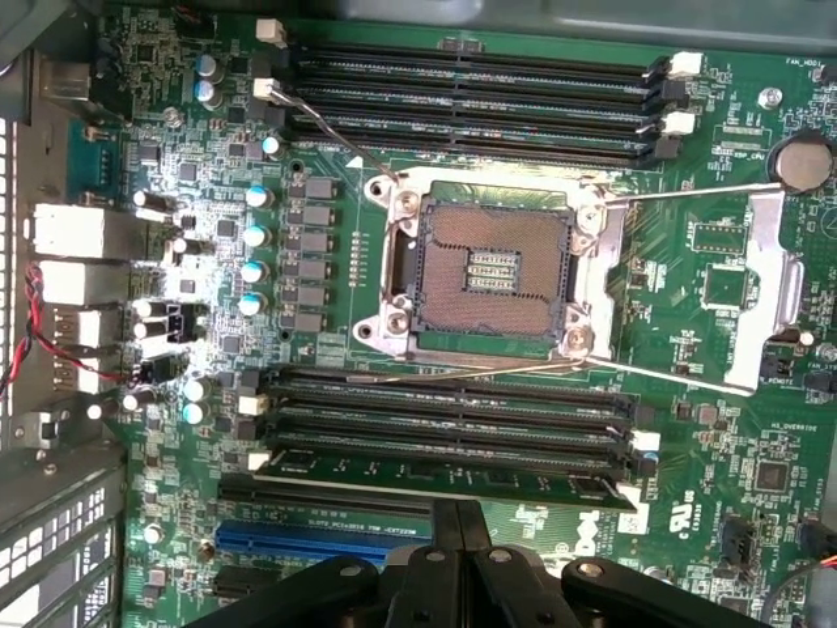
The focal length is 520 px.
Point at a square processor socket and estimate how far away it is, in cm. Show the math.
Pixel: (492, 264)
Edges: (417, 264), (569, 273)
Size in the image = √((569 - 417)² + (273 - 264)²) = 152 px
Physical size ≈ 6.0 cm
Depth = focal length × physical size / size in the image = 520 × 6.0 / 152 = 20.5 cm
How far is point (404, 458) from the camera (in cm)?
20.7
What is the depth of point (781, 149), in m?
0.19
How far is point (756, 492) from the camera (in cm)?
20.8
